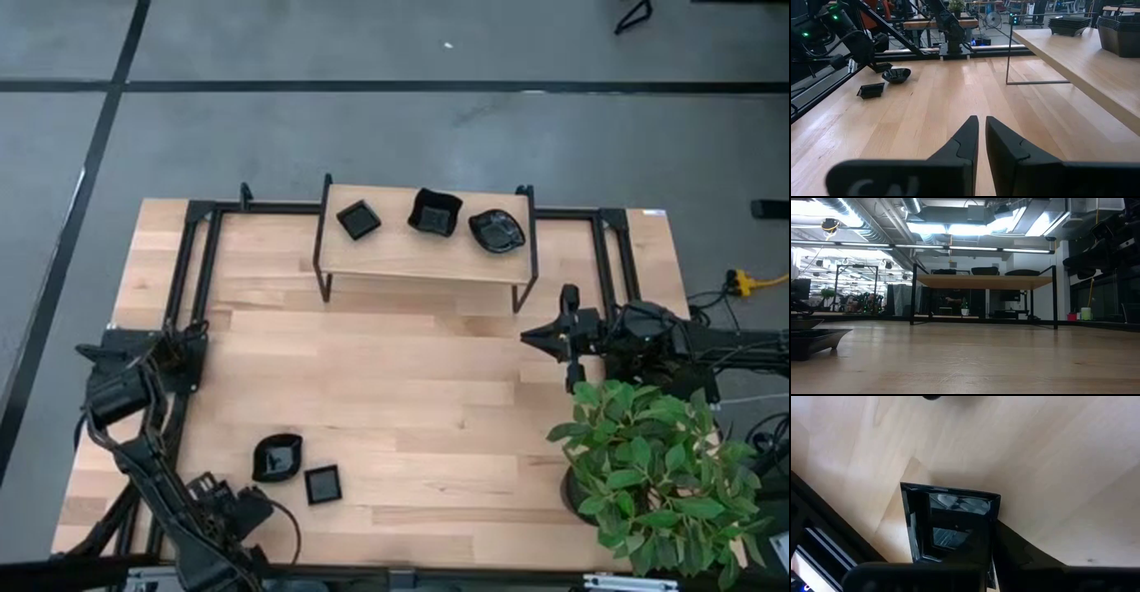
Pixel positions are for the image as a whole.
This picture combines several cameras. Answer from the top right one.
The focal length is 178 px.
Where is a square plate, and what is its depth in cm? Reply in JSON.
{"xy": [872, 89], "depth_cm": 49.4}
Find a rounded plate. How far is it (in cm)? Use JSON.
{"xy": [896, 74], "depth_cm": 56.8}
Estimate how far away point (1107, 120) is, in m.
0.369
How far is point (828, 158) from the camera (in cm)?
30.2
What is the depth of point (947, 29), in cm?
65.4
